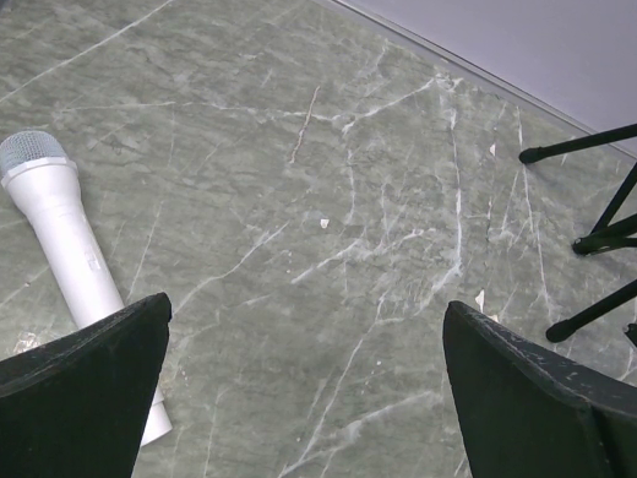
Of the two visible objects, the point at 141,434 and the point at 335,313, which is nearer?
the point at 141,434

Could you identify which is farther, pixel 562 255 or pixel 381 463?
pixel 562 255

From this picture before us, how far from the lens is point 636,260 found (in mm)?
586

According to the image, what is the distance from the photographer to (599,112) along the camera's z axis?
649 mm

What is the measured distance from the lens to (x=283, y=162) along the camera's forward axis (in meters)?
0.458

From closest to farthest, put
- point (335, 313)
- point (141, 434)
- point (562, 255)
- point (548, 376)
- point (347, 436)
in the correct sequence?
point (548, 376), point (141, 434), point (347, 436), point (335, 313), point (562, 255)

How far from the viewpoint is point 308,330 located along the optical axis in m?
0.402

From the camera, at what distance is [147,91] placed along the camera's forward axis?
1.432ft

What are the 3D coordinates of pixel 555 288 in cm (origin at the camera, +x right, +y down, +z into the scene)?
(26.1, 5.5, 52.0)

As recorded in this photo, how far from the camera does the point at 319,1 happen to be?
0.561 m

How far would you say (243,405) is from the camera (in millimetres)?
361

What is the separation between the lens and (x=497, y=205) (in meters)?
0.537

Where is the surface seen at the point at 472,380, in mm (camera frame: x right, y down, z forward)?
(38, 35, 118)

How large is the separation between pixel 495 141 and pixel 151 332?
1.747 feet

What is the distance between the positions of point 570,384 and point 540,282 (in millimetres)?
478

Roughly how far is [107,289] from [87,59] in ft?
0.734

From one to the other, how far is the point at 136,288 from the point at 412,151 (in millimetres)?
316

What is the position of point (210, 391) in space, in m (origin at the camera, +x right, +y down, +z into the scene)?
(-0.081, 0.114, 0.356)

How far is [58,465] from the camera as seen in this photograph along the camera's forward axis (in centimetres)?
8.8

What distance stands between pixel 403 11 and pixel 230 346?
1.483 ft

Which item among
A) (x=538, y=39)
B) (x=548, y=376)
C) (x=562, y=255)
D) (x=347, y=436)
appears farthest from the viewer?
(x=538, y=39)

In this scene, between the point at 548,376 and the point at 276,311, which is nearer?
the point at 548,376

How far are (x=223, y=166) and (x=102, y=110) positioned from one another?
0.111 metres
